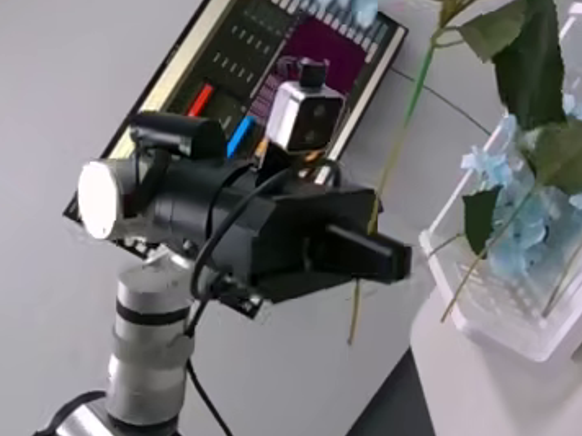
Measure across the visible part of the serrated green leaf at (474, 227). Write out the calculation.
Actual span: about 6.7 cm
Endpoints: (471, 248), (482, 192)
Span in the image = sqrt((482 - 471)^2 + (248 - 192)^2) = 57 px
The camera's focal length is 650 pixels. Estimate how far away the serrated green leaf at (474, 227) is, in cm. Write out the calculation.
Depth = focal length * actual span / span in the image = 650 * 6.7 / 57 = 76.4 cm
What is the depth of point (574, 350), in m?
0.630
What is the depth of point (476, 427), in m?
0.748
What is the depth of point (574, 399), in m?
0.626
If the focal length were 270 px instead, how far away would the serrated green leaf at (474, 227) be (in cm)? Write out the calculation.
Depth = focal length * actual span / span in the image = 270 * 6.7 / 57 = 31.7 cm
